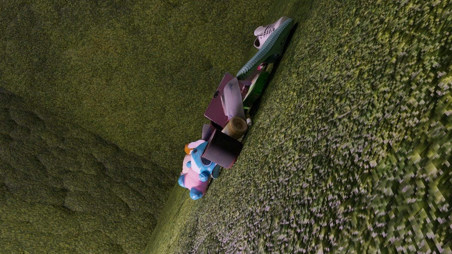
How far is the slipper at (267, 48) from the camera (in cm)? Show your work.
Edge pixels: (292, 19), (240, 80)
Real span across the view ≈ 24.7 cm
Span in pixels = √((292 − 240)² + (80 − 19)²) = 80 px
Focal length ≈ 320 px
Depth = focal length × real span / span in pixels = 320 × 24.7 / 80 = 98.8 cm
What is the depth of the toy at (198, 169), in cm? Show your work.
Edge pixels: (208, 142), (192, 199)
Real span across the view ≈ 19.5 cm
Span in pixels = √((208 − 192)² + (199 − 142)²) = 59 px
Depth = focal length × real span / span in pixels = 320 × 19.5 / 59 = 105.8 cm
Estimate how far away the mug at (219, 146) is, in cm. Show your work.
Edge pixels: (207, 141), (238, 156)
Real span across the view ≈ 9.1 cm
Span in pixels = √((238 − 207)² + (156 − 141)²) = 34 px
Depth = focal length × real span / span in pixels = 320 × 9.1 / 34 = 85.6 cm
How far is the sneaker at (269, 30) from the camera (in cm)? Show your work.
Edge pixels: (285, 16), (255, 47)
Real span across the view ≈ 15.8 cm
Span in pixels = √((285 − 255)² + (47 − 16)²) = 43 px
Depth = focal length × real span / span in pixels = 320 × 15.8 / 43 = 117.6 cm
